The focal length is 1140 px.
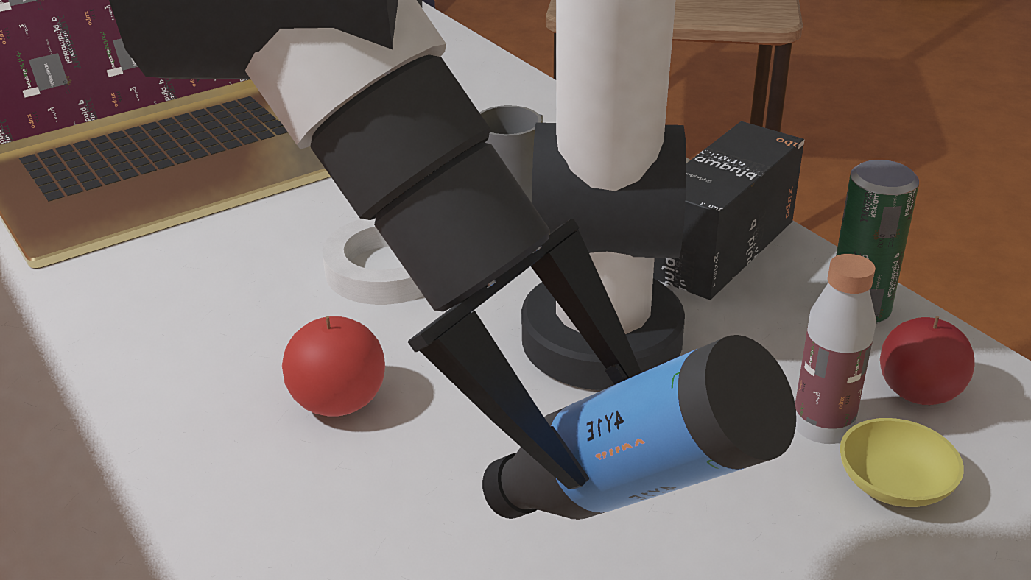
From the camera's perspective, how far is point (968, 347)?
0.850 metres

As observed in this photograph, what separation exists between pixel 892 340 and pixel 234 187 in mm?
654

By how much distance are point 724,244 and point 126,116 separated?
2.311 feet

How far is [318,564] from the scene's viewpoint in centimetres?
75.1

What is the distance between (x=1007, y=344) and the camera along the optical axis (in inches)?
76.24

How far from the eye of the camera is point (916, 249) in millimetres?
2186

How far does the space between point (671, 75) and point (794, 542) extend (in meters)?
2.232

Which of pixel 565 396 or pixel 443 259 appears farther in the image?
pixel 565 396

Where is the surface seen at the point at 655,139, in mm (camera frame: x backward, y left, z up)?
(-799, -98, 106)

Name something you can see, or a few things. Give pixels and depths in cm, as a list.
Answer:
- bottle (657,433): 44.8 cm

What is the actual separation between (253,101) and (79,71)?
0.619 ft

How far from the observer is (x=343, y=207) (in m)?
1.137

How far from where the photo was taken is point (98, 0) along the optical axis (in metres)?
1.246

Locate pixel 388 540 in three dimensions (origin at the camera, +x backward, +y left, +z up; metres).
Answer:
(-0.768, 0.086, -0.170)

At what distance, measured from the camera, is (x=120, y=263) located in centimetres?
105.7

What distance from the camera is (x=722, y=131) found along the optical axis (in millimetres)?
2608

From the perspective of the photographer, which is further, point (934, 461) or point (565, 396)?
point (565, 396)

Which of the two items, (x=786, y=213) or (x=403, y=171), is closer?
(x=403, y=171)
